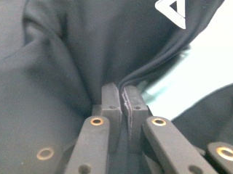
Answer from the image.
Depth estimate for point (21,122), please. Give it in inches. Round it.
It's about 3 in away.

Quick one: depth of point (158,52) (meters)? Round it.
The depth is 0.14 m.

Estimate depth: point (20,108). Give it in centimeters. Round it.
Point (20,108) sits about 9 cm away.

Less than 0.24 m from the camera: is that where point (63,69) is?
yes

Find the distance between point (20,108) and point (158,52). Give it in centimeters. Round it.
Best guess: 12 cm.

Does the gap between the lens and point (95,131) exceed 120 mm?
no

